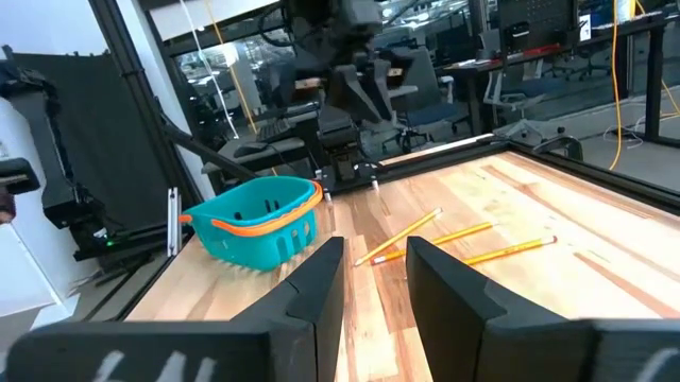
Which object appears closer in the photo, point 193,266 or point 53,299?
point 193,266

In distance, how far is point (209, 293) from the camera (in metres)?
0.502

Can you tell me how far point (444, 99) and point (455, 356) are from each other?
3589 millimetres

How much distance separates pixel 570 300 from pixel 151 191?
2.902 meters

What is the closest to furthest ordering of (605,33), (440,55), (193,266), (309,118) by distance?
(193,266)
(309,118)
(605,33)
(440,55)

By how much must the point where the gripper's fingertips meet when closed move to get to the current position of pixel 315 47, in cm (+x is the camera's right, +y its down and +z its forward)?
(-4.6, -18.8, 29.2)

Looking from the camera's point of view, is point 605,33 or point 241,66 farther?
point 241,66

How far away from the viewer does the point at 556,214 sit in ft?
1.529

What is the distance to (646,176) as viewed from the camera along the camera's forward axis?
2.243m

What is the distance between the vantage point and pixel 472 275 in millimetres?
77

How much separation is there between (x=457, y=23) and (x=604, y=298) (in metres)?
3.675

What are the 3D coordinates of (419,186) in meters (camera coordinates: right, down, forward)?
(0.149, -0.011, 0.696)

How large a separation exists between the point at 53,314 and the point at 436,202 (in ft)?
10.387

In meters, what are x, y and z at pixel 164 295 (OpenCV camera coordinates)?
(-0.283, 0.162, 0.533)

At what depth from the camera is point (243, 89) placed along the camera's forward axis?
3365mm

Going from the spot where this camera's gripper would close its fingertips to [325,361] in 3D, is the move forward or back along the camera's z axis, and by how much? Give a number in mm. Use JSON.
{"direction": "back", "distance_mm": 41}

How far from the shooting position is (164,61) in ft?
10.277

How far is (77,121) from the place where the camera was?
2451 mm

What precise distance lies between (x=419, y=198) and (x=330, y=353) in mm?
575

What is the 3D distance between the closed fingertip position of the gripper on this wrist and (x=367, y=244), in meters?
0.420

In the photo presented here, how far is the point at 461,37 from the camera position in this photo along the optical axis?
345.0cm

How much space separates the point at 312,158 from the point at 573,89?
11.415ft

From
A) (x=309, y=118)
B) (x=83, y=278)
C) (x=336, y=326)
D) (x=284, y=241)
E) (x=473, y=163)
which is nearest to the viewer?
(x=336, y=326)

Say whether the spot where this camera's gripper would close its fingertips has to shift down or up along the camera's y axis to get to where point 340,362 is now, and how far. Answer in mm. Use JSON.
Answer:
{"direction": "down", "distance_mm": 143}

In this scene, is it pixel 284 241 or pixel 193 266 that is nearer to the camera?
pixel 284 241

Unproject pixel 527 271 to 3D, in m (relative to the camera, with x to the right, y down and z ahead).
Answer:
(0.201, 0.088, 0.377)

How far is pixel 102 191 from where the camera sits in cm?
251.1
